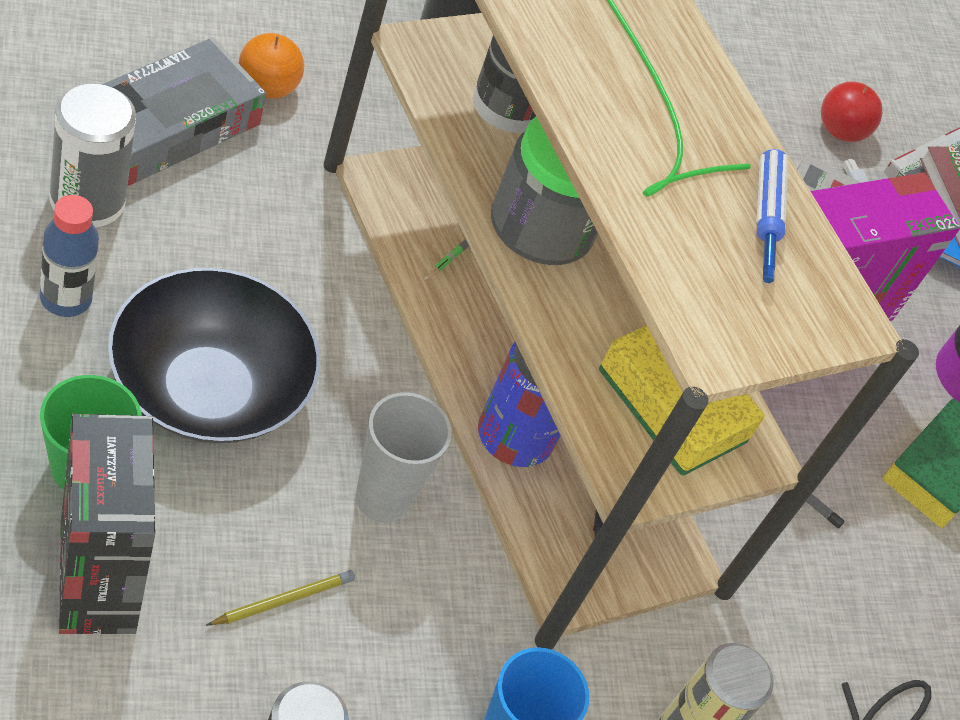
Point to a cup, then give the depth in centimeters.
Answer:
(405,438), 141.1 centimeters

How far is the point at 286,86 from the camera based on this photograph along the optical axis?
64.53 inches

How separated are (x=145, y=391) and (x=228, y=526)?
13.7 cm

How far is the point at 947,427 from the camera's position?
159.5 centimetres

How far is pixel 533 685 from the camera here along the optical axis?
4.296ft

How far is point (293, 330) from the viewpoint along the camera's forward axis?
147.3cm

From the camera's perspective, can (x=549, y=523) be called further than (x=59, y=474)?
Yes

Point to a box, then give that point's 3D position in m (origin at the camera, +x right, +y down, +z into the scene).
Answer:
(106, 523), at (-0.257, 0.113, 1.189)

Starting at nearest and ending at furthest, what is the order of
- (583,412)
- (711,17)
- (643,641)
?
(583,412), (643,641), (711,17)

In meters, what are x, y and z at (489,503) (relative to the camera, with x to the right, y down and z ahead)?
(0.008, 0.121, 1.451)

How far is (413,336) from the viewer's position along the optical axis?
1534 millimetres

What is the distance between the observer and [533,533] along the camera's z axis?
1444mm

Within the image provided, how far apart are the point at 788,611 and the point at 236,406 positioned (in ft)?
1.644

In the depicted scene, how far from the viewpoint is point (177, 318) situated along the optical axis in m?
1.474

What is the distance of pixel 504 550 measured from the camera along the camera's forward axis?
1.440m

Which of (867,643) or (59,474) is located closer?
(59,474)

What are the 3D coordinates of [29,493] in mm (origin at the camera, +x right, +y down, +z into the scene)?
(-356, 105, 1363)

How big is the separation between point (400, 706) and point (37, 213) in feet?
1.798

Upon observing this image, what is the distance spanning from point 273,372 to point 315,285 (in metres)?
0.114
